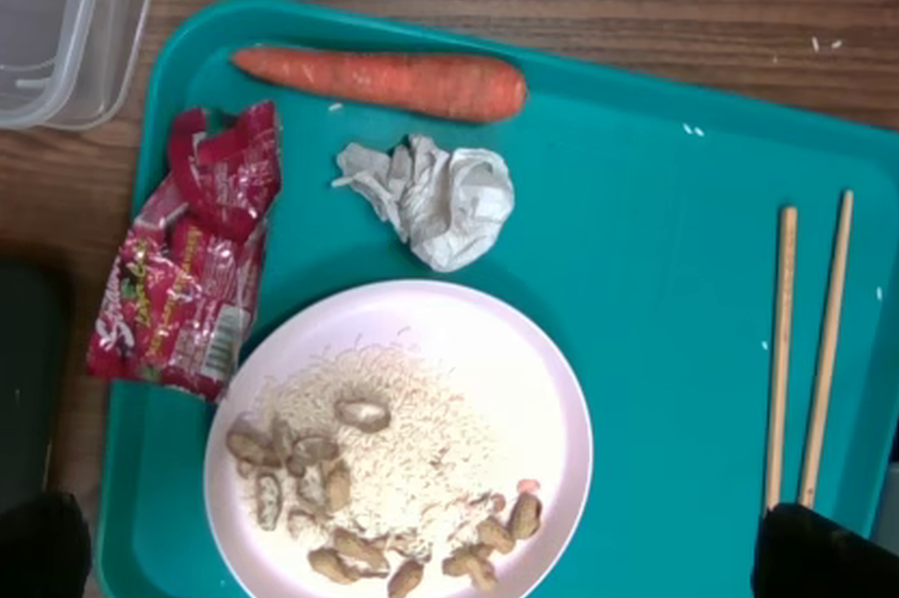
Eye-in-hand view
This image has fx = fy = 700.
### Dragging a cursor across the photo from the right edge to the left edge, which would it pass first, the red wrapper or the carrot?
the carrot

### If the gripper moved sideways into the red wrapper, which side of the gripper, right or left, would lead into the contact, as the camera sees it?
left

